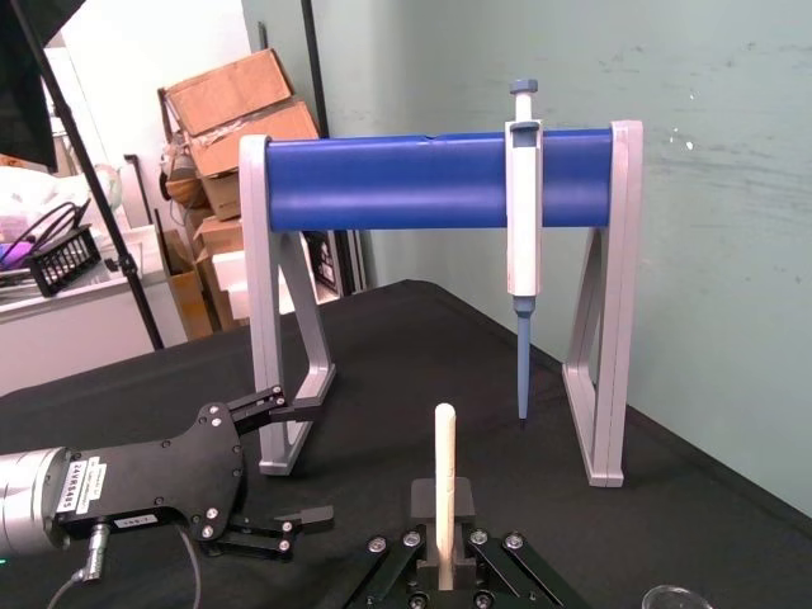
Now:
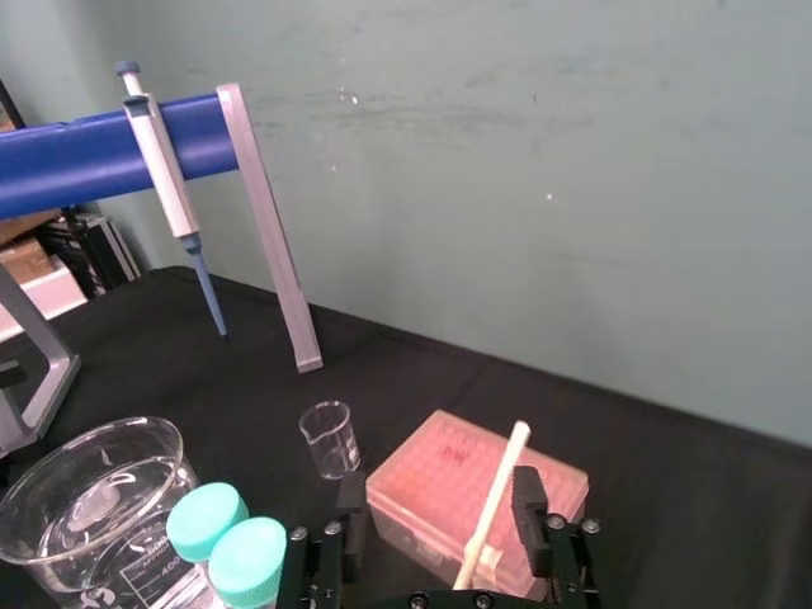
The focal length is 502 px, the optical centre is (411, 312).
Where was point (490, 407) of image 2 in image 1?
out of view
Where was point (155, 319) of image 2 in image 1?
[409, 342]
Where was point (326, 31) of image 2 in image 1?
[682, 60]
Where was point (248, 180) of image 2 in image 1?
[615, 242]
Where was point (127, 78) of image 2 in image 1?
[520, 98]
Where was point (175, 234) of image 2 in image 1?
[517, 291]
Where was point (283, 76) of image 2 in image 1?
[599, 104]
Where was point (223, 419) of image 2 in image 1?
[494, 516]
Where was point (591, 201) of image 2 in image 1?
out of view
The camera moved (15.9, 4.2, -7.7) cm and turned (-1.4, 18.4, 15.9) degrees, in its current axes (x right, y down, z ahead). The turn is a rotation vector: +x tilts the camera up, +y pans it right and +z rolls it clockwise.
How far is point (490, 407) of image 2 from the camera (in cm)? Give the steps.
Same point in image 1: out of view, so can't triangulate
Depth by eye: about 43.7 cm
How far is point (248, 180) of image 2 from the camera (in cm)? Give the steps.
Same point in image 1: (615, 242)
Lens distortion: small
Corrected for the turn = (615, 242) rotated by (1.4, -18.4, -15.9) degrees = (420, 206)
Disparity in x = 420 - 248 = 172 px
Pixels from centre = 420 - 411 = 9 px
Depth = (focal length * move right - pixels from centre * move ahead) / disparity = (502 * 15.9 - 9 * (-7.7)) / 172 = (7981.8 - (-69.3)) / 172 = 8051.1 / 172 = 46.8 cm
